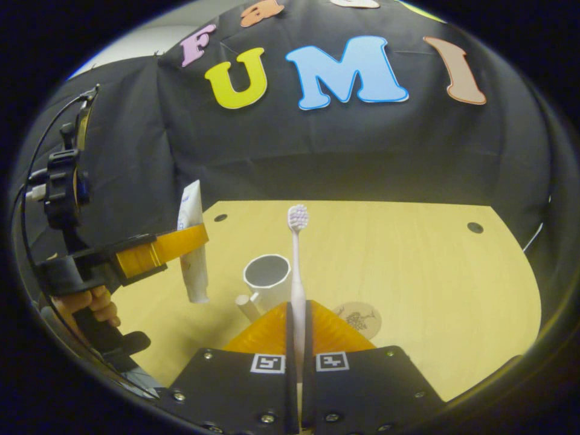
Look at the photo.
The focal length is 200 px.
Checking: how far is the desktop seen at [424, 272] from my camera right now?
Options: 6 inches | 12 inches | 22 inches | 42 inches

12 inches

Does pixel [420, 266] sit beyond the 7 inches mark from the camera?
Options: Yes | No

Yes

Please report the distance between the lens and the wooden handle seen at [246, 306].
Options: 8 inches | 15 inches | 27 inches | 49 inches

8 inches

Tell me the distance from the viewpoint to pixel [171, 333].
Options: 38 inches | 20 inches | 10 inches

10 inches

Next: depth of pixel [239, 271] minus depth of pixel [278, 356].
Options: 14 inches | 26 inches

14 inches

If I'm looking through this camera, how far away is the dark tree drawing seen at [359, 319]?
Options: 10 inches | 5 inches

10 inches

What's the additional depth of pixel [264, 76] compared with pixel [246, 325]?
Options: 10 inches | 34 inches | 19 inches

10 inches

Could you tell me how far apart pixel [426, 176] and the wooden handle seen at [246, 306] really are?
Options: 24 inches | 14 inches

24 inches

